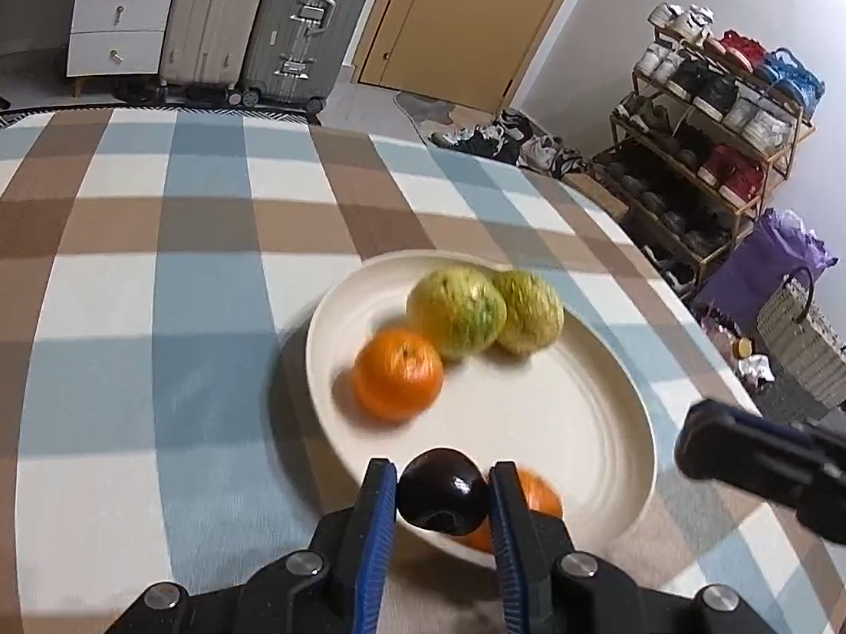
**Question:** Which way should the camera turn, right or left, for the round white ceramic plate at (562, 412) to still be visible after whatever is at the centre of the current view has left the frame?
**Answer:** Right.

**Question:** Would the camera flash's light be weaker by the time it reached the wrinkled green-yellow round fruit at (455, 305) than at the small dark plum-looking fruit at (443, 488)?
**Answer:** Yes.

